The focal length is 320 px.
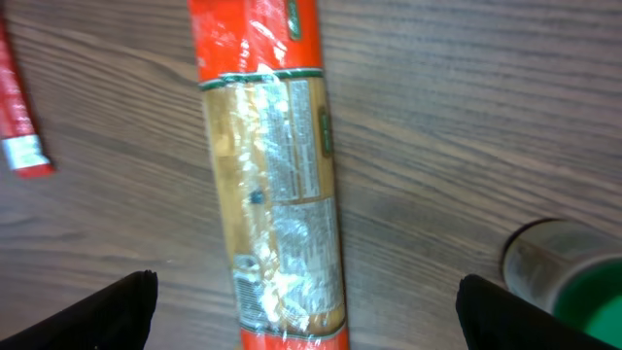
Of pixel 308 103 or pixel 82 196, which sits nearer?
pixel 308 103

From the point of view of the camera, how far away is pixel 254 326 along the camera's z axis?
8.90 inches

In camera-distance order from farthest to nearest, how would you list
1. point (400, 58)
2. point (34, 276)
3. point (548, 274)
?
point (34, 276), point (400, 58), point (548, 274)

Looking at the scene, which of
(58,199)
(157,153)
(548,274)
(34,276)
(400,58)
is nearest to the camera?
(548,274)

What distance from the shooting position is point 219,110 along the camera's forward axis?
199mm

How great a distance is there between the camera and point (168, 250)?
10.42 inches

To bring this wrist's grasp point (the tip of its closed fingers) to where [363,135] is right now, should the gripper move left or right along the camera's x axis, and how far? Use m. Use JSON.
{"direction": "right", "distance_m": 0.039}

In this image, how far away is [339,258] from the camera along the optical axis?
0.23 m

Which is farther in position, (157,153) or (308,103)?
(157,153)

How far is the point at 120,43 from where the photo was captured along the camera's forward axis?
237 mm

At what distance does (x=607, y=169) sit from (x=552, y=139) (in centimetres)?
4.0

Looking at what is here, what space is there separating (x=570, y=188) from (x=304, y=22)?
0.20 meters

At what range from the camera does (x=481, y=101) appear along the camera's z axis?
20.6 centimetres

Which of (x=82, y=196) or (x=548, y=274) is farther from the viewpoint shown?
(x=82, y=196)

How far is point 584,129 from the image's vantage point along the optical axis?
0.20m

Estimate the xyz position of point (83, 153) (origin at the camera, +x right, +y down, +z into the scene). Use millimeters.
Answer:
(-187, -17, 260)

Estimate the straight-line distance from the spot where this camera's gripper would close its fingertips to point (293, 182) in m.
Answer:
0.11

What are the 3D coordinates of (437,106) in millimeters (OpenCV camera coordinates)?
(87, -45, 211)

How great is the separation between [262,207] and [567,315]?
0.565 ft

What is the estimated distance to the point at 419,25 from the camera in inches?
8.01

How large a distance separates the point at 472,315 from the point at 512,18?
0.631 feet

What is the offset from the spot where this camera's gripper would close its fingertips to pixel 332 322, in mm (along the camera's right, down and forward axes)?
(18, 71, 130)

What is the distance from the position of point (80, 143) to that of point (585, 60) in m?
0.37

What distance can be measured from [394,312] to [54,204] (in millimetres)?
302

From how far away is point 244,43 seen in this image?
18.6 cm

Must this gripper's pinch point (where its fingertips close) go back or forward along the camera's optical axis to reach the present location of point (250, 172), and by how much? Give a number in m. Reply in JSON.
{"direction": "forward", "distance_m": 0.106}

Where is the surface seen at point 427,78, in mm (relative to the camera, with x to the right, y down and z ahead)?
(79, -63, 209)
